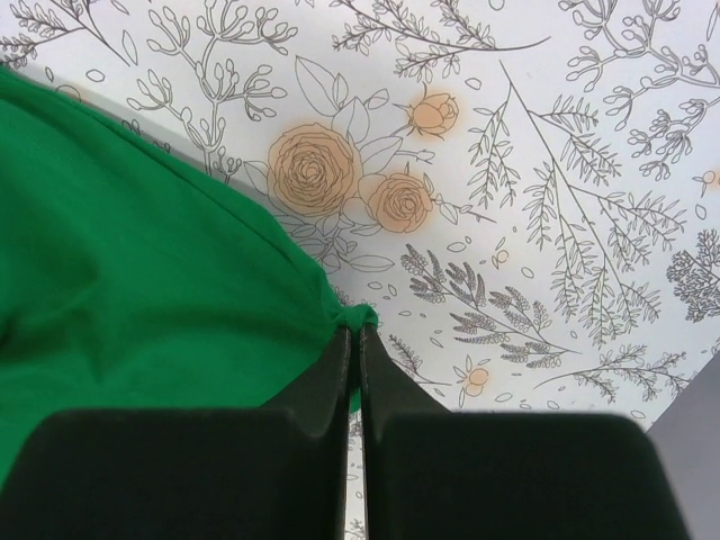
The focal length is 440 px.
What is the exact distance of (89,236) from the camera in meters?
0.182

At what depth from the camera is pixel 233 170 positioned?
18.4 centimetres

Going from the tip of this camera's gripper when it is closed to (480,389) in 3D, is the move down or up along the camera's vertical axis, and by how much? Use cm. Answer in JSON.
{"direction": "down", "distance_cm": 4.3}

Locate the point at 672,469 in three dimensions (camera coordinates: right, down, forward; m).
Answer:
(0.198, 0.124, 0.277)

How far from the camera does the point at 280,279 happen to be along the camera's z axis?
0.195 meters

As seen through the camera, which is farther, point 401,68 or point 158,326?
point 158,326

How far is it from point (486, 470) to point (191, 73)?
0.595ft

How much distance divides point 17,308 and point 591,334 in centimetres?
28.0

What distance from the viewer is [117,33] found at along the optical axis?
0.162 m

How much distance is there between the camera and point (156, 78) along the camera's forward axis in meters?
0.168

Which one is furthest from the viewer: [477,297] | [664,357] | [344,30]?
[664,357]

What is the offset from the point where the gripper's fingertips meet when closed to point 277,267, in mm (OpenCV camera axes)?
(-35, -23, 43)

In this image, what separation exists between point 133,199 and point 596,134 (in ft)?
0.659

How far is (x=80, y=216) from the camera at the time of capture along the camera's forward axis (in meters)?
0.179

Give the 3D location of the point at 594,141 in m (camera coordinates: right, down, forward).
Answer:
(0.104, -0.060, 0.195)

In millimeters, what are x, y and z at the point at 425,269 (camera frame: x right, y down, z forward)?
(31, -3, 209)

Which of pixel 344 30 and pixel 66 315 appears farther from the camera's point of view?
pixel 66 315

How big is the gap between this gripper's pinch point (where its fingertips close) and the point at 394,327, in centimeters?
7.2

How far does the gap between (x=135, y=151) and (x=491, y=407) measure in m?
0.214

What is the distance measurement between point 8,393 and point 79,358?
44mm

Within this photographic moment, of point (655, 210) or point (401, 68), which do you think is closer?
point (401, 68)

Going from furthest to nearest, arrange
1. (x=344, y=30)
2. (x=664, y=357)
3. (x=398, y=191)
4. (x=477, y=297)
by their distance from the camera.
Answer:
1. (x=664, y=357)
2. (x=477, y=297)
3. (x=398, y=191)
4. (x=344, y=30)

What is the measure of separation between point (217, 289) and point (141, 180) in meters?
0.055

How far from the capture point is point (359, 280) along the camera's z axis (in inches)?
8.18

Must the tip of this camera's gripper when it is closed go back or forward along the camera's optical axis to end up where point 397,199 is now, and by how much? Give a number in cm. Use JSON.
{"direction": "forward", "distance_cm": 4.6}

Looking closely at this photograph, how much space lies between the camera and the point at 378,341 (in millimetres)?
126

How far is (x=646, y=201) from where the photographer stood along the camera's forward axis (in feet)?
0.684
